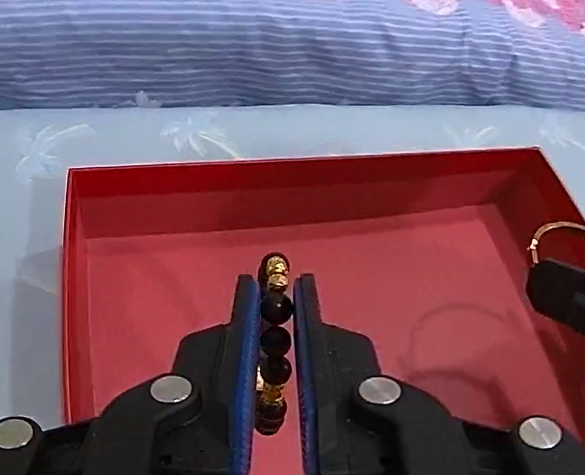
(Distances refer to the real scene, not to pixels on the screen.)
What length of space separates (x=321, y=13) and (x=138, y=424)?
31.0cm

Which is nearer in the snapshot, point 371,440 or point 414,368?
point 371,440

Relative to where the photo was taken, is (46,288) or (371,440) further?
(46,288)

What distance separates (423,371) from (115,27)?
259mm

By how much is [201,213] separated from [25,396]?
0.112m

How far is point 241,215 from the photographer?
0.238 metres

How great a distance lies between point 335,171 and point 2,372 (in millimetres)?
169

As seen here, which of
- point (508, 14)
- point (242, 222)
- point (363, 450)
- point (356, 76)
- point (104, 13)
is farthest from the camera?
point (508, 14)

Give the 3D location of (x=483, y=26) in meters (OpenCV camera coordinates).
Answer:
(0.149, -0.157, 0.356)

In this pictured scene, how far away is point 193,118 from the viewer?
0.288 m

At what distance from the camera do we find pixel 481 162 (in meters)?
0.254

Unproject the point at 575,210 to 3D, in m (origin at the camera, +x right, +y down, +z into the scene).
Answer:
(0.144, -0.009, 0.237)

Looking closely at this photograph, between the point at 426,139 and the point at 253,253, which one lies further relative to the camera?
the point at 426,139

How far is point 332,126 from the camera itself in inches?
12.07

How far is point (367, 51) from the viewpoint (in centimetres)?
33.3

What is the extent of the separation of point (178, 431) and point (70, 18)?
0.932 feet

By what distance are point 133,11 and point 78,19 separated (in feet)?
0.116

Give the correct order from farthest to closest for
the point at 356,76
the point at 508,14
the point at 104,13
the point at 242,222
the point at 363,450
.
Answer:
the point at 508,14 → the point at 356,76 → the point at 104,13 → the point at 242,222 → the point at 363,450

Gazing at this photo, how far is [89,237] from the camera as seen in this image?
0.736 feet

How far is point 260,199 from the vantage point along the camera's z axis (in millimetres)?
233

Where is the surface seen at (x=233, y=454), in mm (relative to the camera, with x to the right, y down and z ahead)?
(-8, 30, 67)

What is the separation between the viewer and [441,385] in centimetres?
22.4

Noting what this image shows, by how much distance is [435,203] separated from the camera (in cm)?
27.5
